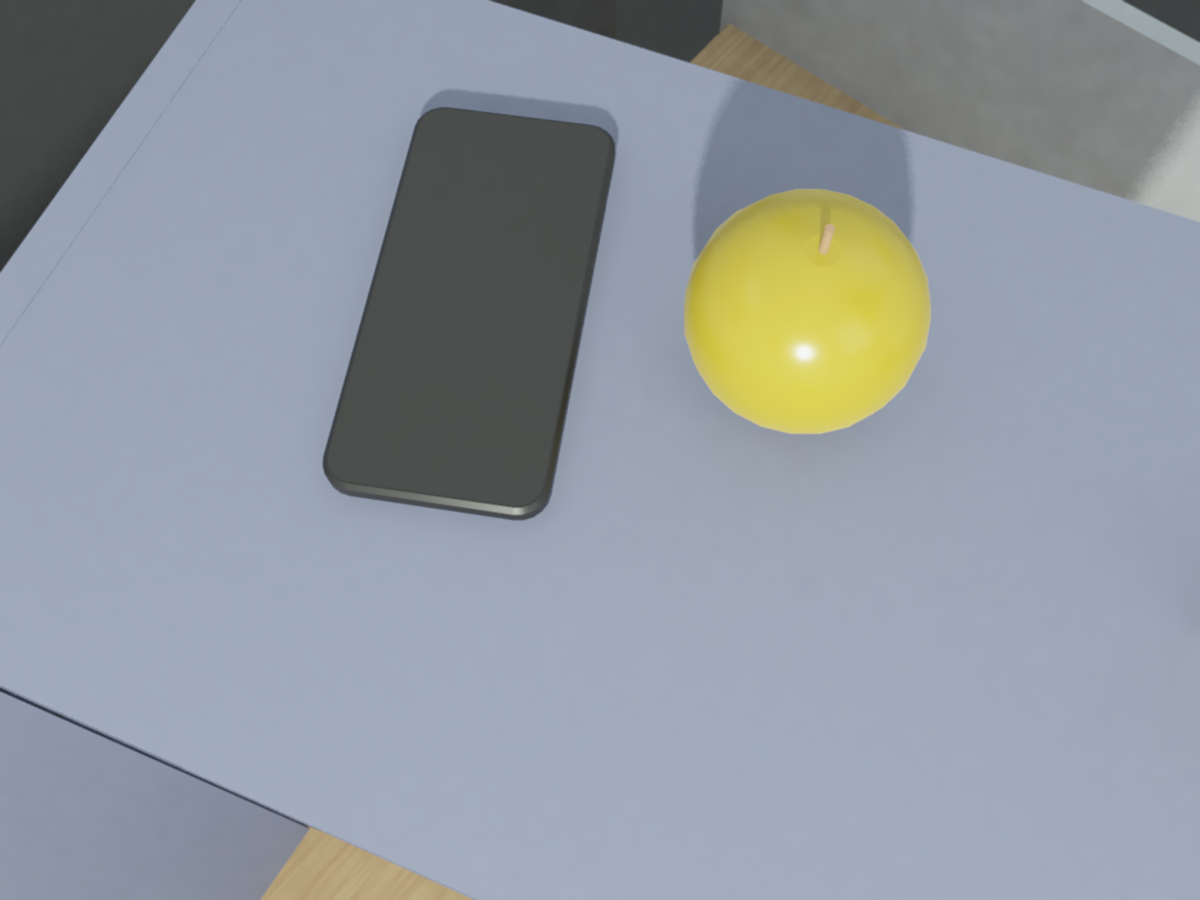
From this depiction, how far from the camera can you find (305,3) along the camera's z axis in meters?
0.426

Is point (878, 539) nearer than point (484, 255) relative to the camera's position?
Yes

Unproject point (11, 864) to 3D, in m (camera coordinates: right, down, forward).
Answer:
(-0.264, 0.186, 0.527)

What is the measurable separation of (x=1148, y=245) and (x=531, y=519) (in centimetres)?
22.0

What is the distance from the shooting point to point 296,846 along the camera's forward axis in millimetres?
903

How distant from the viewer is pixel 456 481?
341 millimetres

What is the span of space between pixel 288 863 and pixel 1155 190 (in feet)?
3.009

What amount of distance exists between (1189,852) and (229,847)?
63.0 cm

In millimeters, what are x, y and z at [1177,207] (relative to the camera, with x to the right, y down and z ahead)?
(504, -212, 1023)

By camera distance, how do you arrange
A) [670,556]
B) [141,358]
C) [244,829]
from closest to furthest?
[670,556], [141,358], [244,829]

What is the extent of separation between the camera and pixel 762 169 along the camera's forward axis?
1.295ft

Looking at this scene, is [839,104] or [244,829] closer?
[244,829]

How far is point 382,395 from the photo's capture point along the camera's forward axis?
1.158ft

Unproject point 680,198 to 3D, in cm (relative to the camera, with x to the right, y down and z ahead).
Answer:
(2.7, -8.4, 39.0)

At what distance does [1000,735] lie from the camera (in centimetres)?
31.9

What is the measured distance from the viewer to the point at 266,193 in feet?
1.289

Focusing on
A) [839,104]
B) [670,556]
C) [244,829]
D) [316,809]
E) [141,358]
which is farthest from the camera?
[839,104]

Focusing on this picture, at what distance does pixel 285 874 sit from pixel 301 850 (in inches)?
0.81

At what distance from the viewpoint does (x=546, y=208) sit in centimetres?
37.9

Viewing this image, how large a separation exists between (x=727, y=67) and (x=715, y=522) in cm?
97.1

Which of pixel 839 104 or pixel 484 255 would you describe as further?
pixel 839 104

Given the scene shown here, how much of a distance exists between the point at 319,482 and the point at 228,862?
53.4 cm

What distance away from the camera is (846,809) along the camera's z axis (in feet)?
1.021
